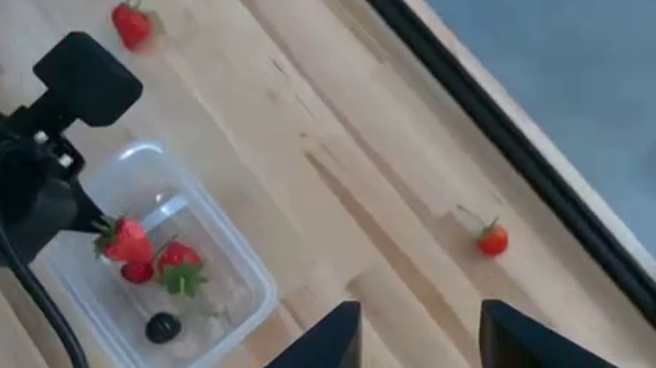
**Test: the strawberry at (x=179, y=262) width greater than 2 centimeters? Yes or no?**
Yes

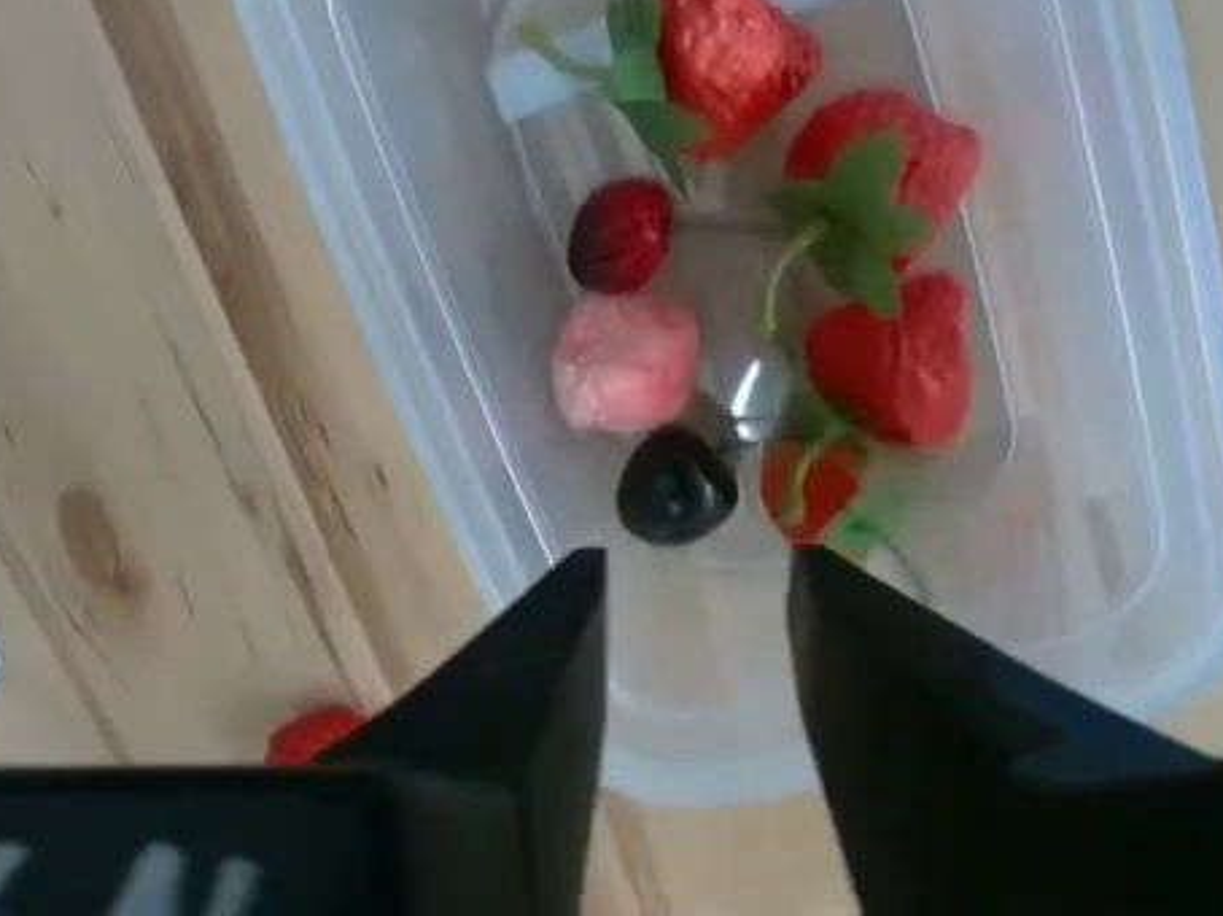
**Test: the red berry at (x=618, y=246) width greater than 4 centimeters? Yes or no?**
No

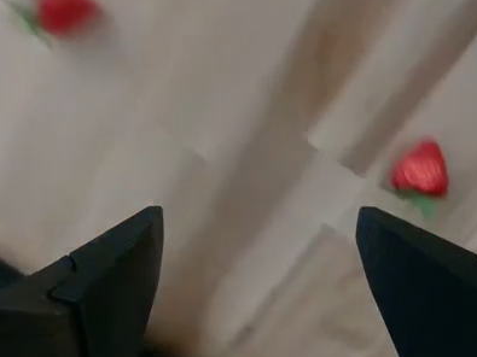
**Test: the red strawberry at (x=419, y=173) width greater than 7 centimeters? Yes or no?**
No

